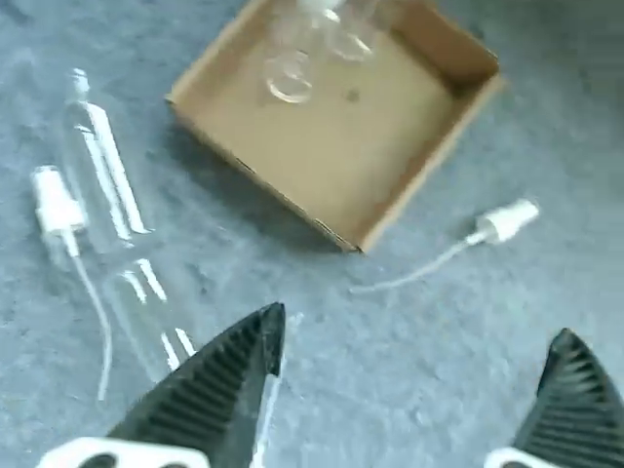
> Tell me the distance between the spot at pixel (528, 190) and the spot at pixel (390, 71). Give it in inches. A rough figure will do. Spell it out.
Five inches.
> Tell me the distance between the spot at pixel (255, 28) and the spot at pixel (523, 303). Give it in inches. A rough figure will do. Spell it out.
Ten inches.
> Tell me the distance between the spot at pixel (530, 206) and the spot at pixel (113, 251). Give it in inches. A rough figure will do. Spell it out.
Eleven inches.
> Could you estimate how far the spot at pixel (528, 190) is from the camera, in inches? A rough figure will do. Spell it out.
Thirteen inches.
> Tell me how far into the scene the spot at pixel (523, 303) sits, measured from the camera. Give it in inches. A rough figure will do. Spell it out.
Twelve inches.
